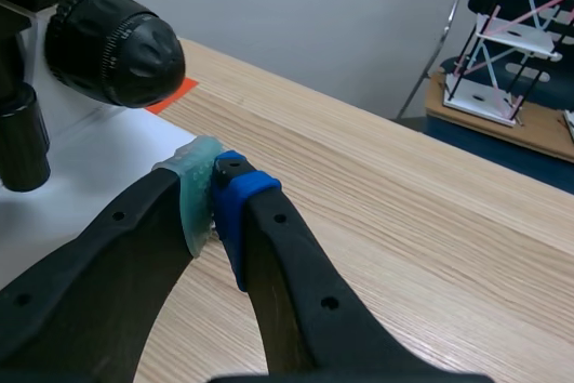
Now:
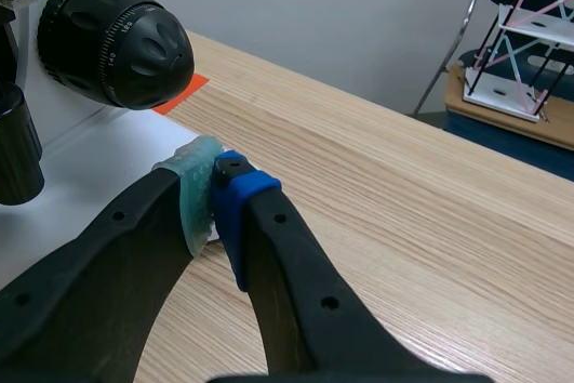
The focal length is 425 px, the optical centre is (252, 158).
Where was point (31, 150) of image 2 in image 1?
[41, 143]
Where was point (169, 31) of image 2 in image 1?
[163, 38]
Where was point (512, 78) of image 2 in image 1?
[490, 84]
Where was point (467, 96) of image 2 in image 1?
[447, 102]
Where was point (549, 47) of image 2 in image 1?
[525, 55]
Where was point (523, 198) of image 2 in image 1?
[489, 194]
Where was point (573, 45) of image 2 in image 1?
[546, 54]
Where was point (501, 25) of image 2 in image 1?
[478, 34]
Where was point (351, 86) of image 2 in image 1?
[337, 90]
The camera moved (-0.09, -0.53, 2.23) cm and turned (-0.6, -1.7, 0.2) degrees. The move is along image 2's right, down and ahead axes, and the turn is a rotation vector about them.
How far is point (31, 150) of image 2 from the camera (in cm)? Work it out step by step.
Same point in image 1: (41, 143)
Lens distortion: small
With the camera's turn undone = (41, 143) rotated by (0.6, 1.7, -0.2) degrees = (56, 139)
Shift in x = 56 - 31 = 25 px
Pixels from centre = 56 - 252 = -196 px
Depth = (focal length * move right - pixels from centre * move ahead) / shift = (425 * (-0.09) - (-196) * 2.23) / 25 = (-38.25 - (-437.08)) / 25 = 398.83 / 25 = 16.0 cm
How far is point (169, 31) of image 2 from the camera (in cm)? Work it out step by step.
Same point in image 1: (163, 38)
Lens distortion: small
With the camera's turn undone = (163, 38) rotated by (0.6, 1.7, -0.2) degrees = (175, 34)
Shift in x = 175 - 169 = 6 px, too small to triangulate
Depth by eye ≈ 18.2 cm
